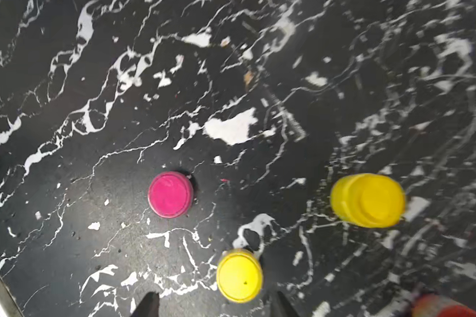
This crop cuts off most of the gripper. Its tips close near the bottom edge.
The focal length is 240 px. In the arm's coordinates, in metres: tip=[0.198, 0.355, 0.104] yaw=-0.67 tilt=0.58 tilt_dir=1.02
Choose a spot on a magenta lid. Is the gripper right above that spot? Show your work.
Magenta lid: pixel (171, 191)
Spot straight below the gripper: (224, 256)
Offset right in the image: about -0.040 m
Offset up in the image: about 0.042 m
Image right, in the arm's axes = (cos(yaw), sin(yaw)) = (cos(-0.67), sin(-0.67)) = (0.784, -0.621)
Image up, in the arm's axes = (-sin(yaw), cos(yaw)) = (0.621, 0.784)
Move = offset right * image right + offset up * image up = -0.040 * (0.784, -0.621) + 0.042 * (0.621, 0.784) = (-0.005, 0.058) m
New position = tip + move = (0.198, 0.355) + (-0.005, 0.058) = (0.193, 0.413) m
Length of the move = sqrt((-0.005)^2 + 0.058^2) = 0.058 m
Lined up (within 0.02 m)? 0.058 >= 0.02, so no
